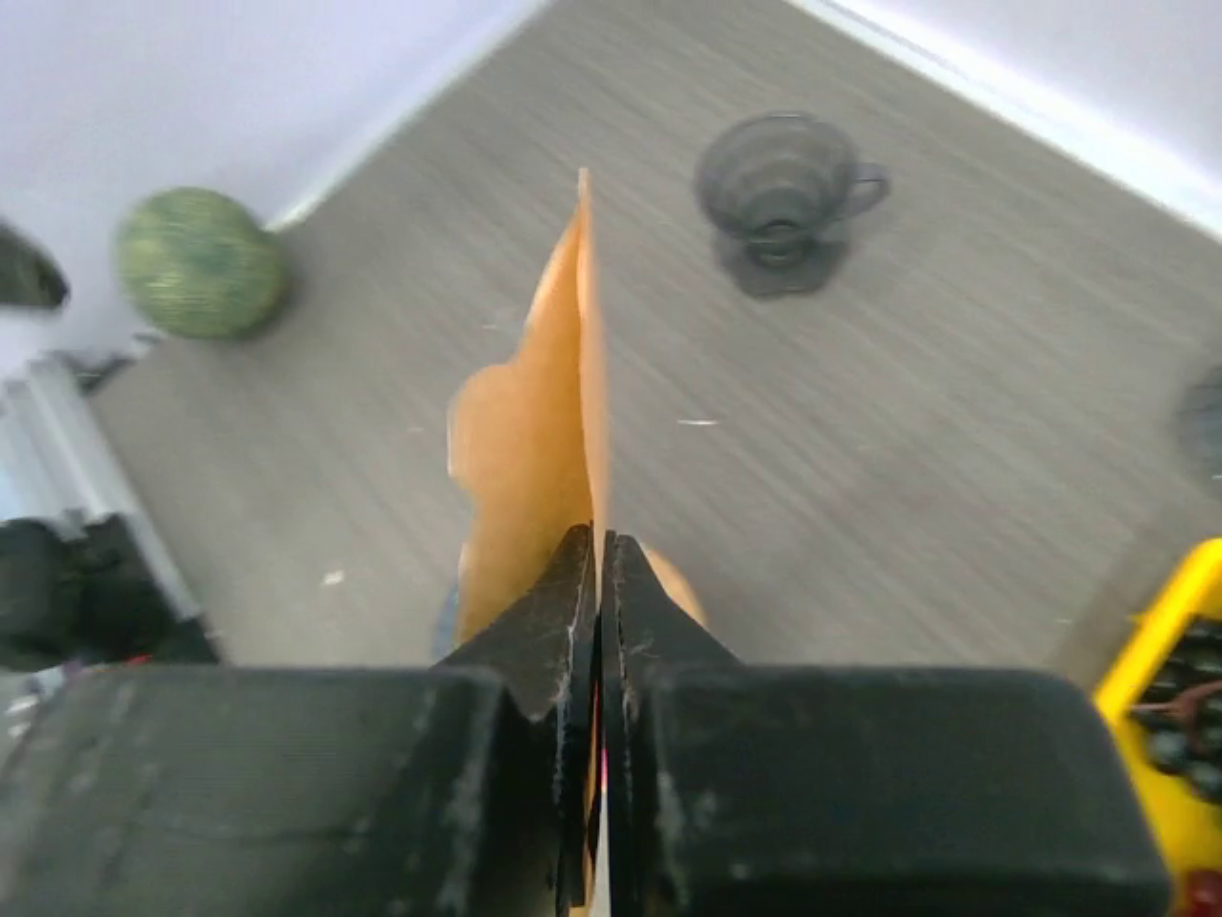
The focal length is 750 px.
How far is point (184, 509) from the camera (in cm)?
60.4
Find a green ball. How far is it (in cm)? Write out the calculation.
Location: (201, 268)
Opposite edges: (147, 318), (249, 216)
Size in pixels = √((249 − 147)² + (318 − 216)²) = 144 px
Actual size ≈ 11.1 cm
Distance = focal length × actual size ÷ size in pixels = 750 × 11.1 ÷ 144 = 57.8 cm
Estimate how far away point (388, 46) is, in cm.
72.6
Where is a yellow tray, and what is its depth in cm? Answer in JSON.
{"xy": [1186, 822], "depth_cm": 38.5}
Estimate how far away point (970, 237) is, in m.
0.53
